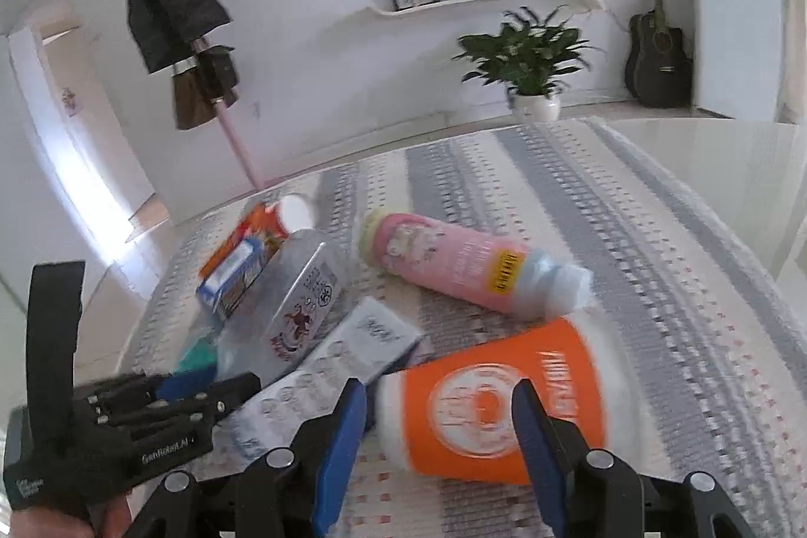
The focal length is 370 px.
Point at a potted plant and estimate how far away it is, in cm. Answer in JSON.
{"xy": [532, 50], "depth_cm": 103.3}
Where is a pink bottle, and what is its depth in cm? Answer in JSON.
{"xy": [500, 274], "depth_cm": 21.9}
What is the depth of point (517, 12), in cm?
115.5
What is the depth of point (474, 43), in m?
1.110
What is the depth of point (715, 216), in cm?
27.8
